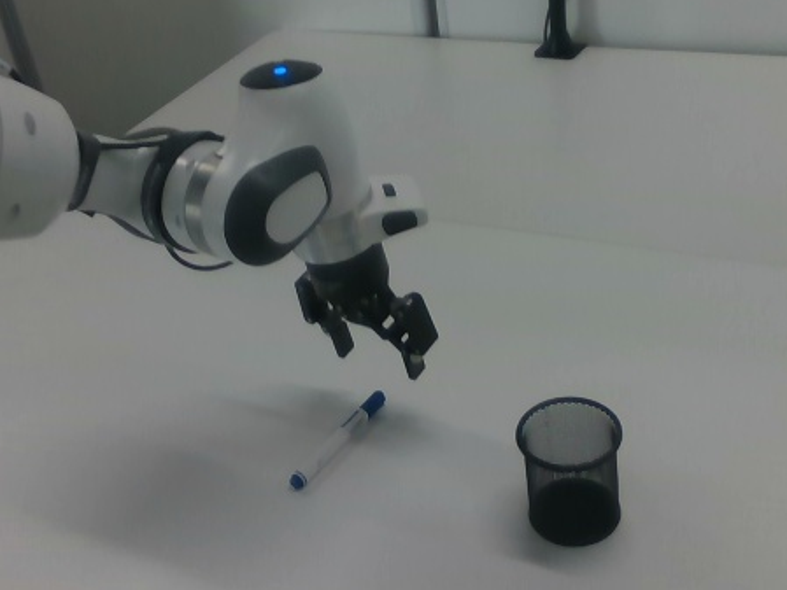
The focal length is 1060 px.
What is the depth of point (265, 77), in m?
0.86
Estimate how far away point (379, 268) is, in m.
0.99
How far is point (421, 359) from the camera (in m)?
1.05
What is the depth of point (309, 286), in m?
1.06
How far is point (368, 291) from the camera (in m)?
0.99
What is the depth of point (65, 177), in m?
0.68
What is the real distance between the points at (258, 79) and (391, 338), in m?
0.29
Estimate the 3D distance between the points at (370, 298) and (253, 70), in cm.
24.7
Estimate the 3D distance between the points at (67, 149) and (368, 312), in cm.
40.4
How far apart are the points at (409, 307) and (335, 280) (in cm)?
7.3
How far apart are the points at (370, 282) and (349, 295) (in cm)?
2.3
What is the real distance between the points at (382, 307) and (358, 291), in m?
0.03
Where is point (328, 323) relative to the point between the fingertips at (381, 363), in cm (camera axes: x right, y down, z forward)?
-5.2, -4.3, -2.6
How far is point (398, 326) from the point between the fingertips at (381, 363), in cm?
7.6
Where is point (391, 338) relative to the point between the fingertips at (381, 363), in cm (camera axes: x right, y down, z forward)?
1.2, -3.0, -7.0
